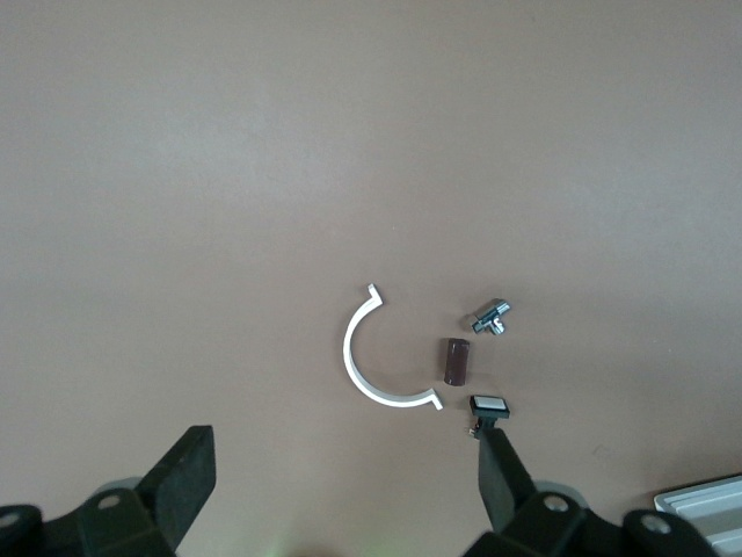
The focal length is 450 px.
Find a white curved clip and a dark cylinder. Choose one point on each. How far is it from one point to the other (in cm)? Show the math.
White curved clip: pixel (398, 400), depth ≈ 63.4 cm
Dark cylinder: pixel (457, 354), depth ≈ 61.6 cm
Offset across the image ≈ 10.5 cm
Depth offset = 63.4 - 61.6 = 1.8 cm
Distance = √(offset across the image² + depth offset²) = √(10.5² + 1.8²) = 10.7 cm
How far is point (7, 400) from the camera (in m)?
0.67
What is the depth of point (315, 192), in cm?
61.2
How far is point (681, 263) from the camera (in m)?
0.61
